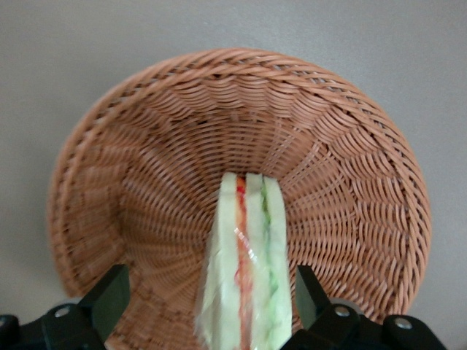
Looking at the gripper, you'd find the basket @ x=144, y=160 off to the left in this shot.
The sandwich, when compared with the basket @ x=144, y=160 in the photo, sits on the right.
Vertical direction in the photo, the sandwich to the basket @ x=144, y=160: up.
